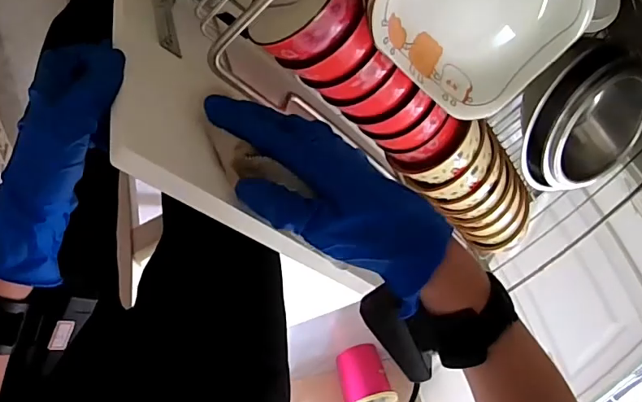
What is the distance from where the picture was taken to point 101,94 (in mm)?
249

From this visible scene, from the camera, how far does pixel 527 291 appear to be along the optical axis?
1553 mm

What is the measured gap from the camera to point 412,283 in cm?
26.6

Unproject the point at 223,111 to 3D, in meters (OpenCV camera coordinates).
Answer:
(-0.060, -0.056, 0.305)

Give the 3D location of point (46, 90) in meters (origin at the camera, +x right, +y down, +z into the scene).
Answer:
(-0.153, -0.064, 0.249)

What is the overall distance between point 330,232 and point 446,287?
7.2 centimetres

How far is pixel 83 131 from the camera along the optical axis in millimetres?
240

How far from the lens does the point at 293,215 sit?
27.0 cm

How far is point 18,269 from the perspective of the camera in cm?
23.2

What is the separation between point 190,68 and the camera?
0.346 meters

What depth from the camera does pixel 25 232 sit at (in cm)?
22.9

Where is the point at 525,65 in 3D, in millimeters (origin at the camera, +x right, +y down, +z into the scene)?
(196, -117, 423)

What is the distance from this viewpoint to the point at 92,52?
283 millimetres
